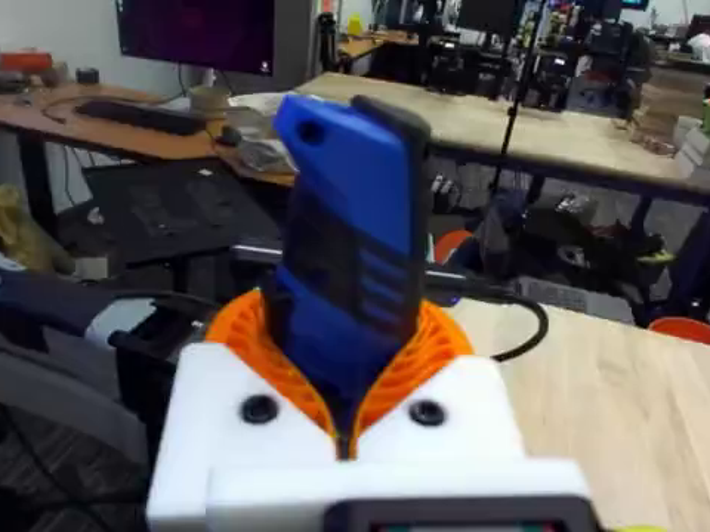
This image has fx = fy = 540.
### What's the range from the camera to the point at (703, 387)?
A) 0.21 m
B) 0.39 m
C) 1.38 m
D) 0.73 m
D

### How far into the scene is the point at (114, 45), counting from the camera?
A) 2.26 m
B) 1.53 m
A

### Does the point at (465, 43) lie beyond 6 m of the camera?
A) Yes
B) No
B

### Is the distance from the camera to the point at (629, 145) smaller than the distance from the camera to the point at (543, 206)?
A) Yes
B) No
A

